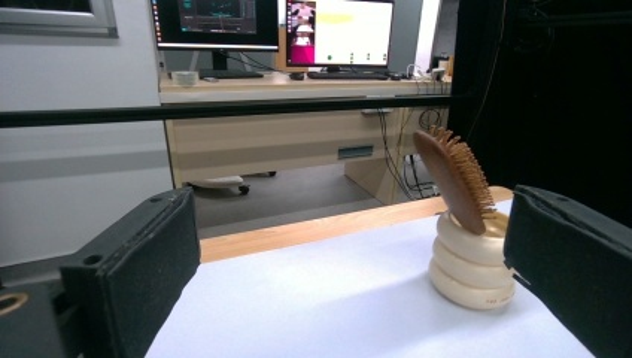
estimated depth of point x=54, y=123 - 91.6 centimeters
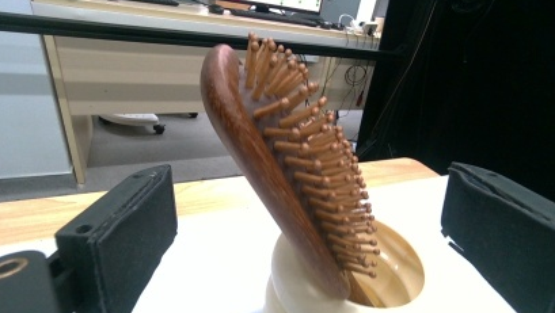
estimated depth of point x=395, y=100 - 131.5 centimeters
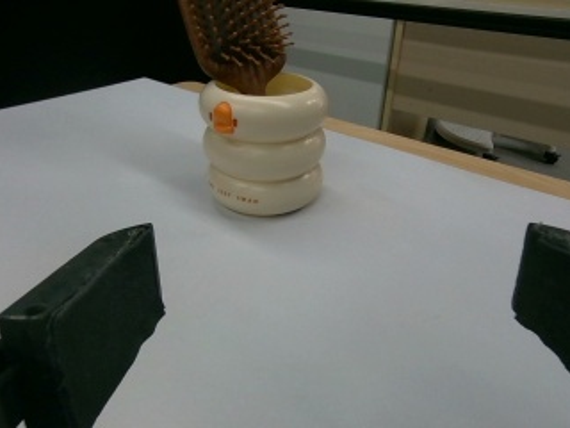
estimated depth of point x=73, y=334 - 6.2 centimeters
